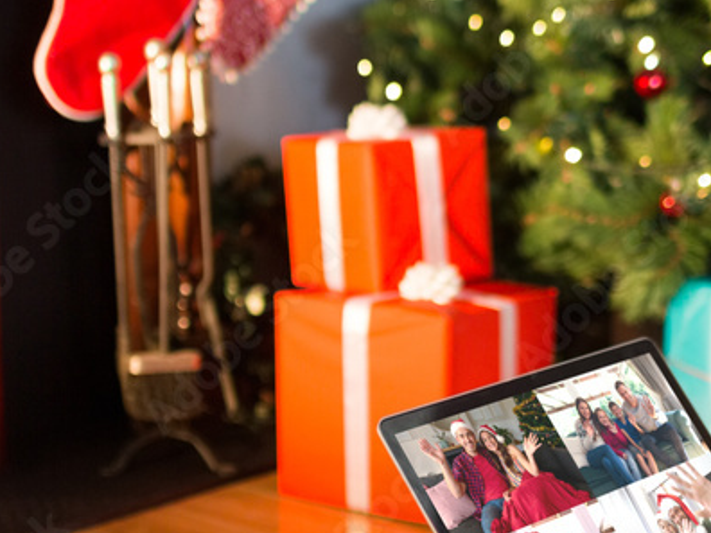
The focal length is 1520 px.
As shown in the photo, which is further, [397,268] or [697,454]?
[397,268]

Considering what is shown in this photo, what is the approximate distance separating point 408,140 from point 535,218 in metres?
0.37

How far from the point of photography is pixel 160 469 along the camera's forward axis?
3040 mm

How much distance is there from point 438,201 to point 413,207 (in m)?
0.05

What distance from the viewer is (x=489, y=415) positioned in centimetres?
143

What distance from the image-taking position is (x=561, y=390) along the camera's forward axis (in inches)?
58.6

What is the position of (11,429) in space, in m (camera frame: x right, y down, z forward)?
(-0.72, 0.34, 3.19)

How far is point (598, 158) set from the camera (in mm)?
2904

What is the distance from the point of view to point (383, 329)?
274cm

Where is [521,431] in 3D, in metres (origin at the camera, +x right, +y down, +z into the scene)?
(0.16, 0.16, 1.44)

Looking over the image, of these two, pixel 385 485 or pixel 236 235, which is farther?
pixel 236 235

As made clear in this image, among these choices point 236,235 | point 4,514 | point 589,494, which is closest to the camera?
point 589,494

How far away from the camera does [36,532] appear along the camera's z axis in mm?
2677

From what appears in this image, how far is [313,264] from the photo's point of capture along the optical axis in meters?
2.93

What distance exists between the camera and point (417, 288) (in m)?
2.77

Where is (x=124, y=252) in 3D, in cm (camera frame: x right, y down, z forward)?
(-45, -3, 297)

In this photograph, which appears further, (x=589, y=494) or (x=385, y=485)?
(x=385, y=485)

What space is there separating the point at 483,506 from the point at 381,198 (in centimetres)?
149

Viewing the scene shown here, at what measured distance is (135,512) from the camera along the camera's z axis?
2804mm

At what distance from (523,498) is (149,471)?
5.71 ft

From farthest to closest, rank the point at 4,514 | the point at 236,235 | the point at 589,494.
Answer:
the point at 236,235 > the point at 4,514 > the point at 589,494

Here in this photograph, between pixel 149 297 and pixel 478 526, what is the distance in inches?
72.2

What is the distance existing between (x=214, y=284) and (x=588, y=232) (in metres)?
0.85
